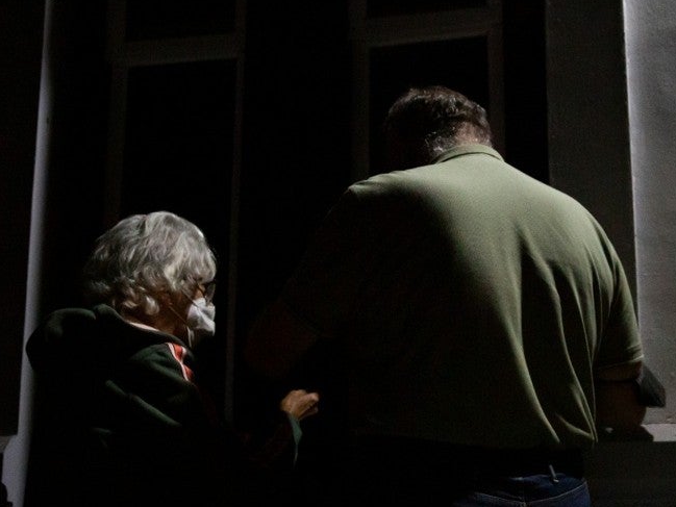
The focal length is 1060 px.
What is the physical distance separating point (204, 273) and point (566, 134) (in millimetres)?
1041

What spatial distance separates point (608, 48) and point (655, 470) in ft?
3.78

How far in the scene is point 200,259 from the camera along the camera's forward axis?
2800 mm

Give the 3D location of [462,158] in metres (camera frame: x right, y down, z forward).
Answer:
(0.27, -0.20, 2.26)

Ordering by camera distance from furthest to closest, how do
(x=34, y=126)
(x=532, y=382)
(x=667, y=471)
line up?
1. (x=34, y=126)
2. (x=667, y=471)
3. (x=532, y=382)

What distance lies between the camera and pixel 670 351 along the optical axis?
273 centimetres

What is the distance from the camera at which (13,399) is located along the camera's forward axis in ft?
10.1

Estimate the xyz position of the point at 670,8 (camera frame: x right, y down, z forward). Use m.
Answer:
(0.93, -0.69, 2.88)

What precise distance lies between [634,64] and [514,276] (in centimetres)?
108

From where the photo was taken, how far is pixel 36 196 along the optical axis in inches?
127

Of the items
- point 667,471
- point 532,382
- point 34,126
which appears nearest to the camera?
point 532,382

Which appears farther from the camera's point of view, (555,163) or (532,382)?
(555,163)

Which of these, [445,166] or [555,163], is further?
[555,163]

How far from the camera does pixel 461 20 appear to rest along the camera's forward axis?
10.4ft

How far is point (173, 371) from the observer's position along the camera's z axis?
8.10 feet

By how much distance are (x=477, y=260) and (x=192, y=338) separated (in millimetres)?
1065

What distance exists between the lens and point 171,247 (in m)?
2.76

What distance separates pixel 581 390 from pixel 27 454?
171cm

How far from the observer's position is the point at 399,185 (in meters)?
2.13

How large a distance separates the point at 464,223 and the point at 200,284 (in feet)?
3.13

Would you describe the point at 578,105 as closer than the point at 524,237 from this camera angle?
No

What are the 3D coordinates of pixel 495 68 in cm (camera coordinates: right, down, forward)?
(47, -55, 311)

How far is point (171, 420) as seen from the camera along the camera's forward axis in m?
2.42
